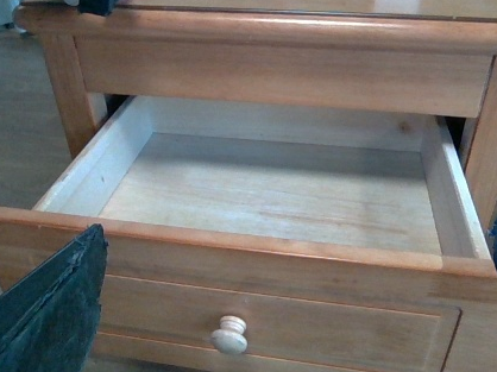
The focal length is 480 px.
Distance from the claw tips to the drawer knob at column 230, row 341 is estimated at 24.5 cm.
